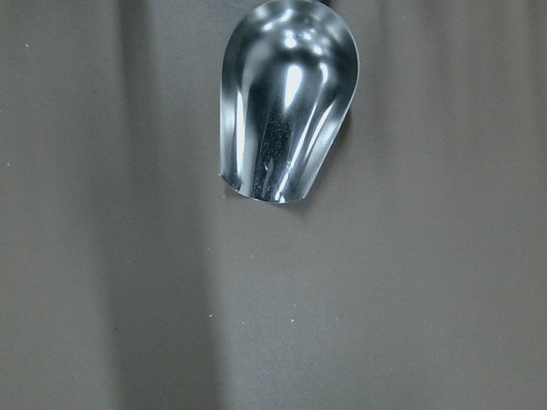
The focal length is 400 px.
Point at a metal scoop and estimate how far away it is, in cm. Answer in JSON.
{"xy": [291, 66], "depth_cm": 29.0}
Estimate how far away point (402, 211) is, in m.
0.32
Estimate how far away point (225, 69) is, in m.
0.29
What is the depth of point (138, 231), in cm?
32.0
